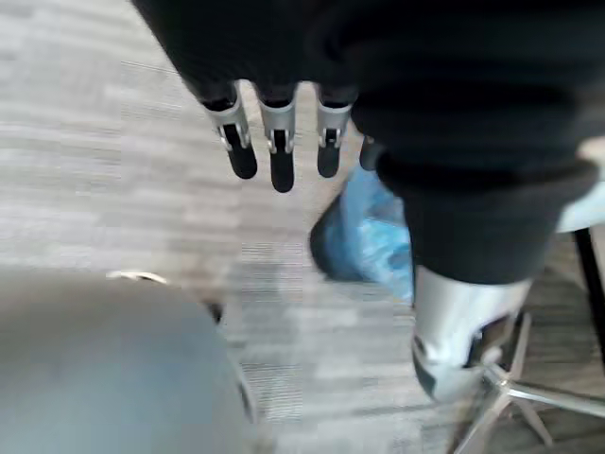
### Is the distance from the camera to the blue bag at (374, 236) greater than the distance to the spot at pixel (203, 131)? Write 1 for yes and 0 for no.
0

### Is the distance from the camera to the spot at pixel (470, 420) greater than the distance to the spot at pixel (487, 19)? Write 1 for yes and 0 for no.
1

### Is the distance from the camera to the spot at pixel (472, 246) greater than the distance to the spot at pixel (129, 48)? Write 1 for yes and 0 for no.
0

### Is the distance from the camera to the spot at pixel (414, 152) greater than the distance to the spot at pixel (105, 43)? Write 1 for yes and 0 for no.
0

